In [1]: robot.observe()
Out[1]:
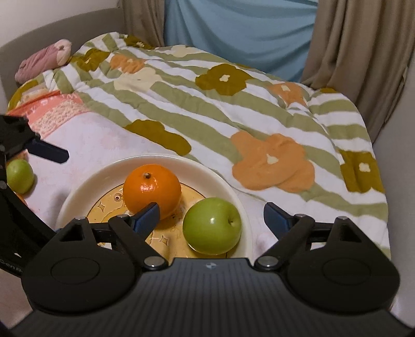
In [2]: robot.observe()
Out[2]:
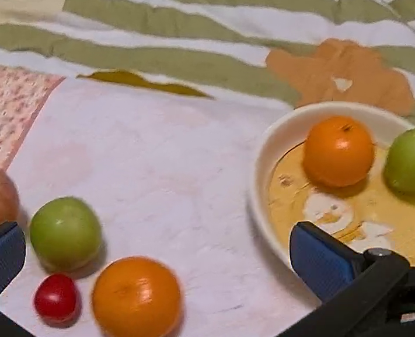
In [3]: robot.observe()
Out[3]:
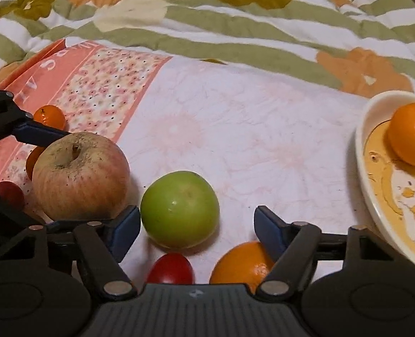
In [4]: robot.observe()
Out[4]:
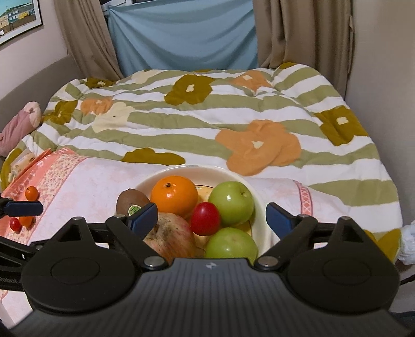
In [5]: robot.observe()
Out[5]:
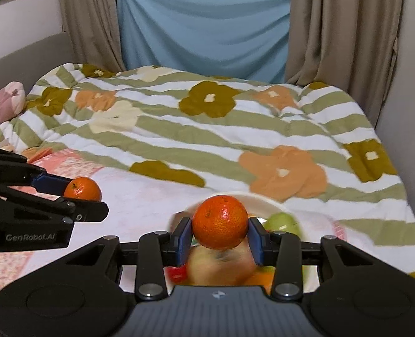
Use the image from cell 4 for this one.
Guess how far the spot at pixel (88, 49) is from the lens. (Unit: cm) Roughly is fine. roughly 117 cm
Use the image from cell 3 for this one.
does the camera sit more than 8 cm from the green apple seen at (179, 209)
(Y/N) Y
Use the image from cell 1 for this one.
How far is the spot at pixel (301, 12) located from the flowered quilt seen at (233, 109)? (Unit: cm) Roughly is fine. roughly 91 cm
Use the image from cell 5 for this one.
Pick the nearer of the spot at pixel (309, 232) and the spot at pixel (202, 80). the spot at pixel (309, 232)
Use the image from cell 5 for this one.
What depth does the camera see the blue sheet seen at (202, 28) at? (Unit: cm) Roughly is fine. roughly 128 cm
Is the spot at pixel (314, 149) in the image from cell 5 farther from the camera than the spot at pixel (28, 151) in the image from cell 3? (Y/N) Y
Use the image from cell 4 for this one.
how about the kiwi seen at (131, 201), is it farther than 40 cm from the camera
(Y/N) N
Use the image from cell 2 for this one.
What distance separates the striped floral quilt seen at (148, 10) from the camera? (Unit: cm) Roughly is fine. roughly 83 cm
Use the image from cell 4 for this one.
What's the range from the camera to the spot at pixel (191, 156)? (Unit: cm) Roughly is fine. roughly 60 cm
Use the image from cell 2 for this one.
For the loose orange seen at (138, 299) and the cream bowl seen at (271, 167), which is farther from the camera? the cream bowl
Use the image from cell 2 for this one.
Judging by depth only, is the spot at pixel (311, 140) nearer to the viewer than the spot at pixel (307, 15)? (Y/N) Y
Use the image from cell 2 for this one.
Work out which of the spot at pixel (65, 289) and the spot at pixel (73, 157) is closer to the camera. the spot at pixel (65, 289)
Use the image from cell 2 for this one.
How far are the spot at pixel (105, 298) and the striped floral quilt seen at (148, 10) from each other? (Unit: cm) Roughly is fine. roughly 70 cm
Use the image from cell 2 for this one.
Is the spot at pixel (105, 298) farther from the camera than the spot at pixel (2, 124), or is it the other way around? the spot at pixel (2, 124)
